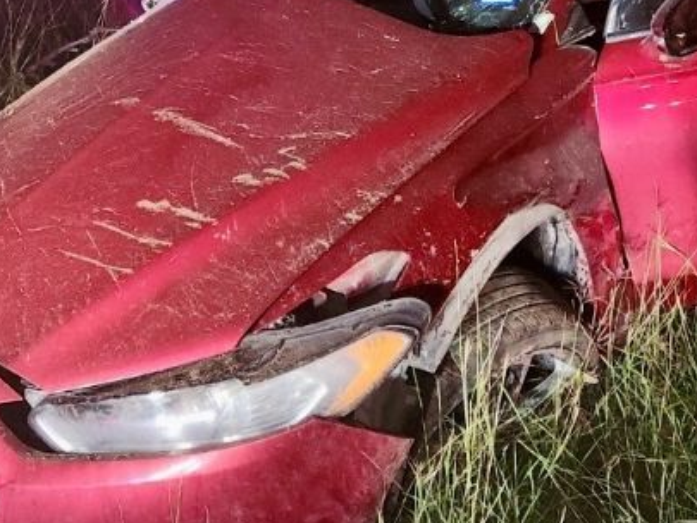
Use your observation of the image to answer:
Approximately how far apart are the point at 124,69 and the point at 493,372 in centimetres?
112

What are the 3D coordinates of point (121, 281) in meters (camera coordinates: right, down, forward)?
(-0.40, 0.03, 2.17)

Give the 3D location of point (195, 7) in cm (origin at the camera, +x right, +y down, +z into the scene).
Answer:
(-38, -63, 297)

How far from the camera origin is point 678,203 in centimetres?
263

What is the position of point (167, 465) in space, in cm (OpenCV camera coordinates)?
(-29, 34, 204)

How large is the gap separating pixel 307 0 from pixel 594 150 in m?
0.79

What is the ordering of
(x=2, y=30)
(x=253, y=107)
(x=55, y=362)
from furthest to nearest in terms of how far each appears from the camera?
(x=2, y=30) > (x=253, y=107) > (x=55, y=362)

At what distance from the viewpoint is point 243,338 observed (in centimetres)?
210

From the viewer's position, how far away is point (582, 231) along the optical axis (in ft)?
8.33

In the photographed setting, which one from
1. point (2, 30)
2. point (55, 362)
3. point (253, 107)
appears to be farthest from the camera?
point (2, 30)

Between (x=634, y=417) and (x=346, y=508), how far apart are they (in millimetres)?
794

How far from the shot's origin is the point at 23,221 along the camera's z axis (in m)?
2.37

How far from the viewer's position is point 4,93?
16.2ft

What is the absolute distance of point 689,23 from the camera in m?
2.47

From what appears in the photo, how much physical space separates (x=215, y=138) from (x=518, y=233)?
25.3 inches

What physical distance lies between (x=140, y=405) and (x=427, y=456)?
1.83 feet

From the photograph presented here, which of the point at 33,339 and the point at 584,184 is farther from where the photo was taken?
the point at 584,184

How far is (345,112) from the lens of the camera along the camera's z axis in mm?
2412

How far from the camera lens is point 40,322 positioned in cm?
215

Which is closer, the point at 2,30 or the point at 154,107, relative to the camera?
the point at 154,107

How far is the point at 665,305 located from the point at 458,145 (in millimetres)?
682

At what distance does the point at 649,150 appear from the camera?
8.46 ft
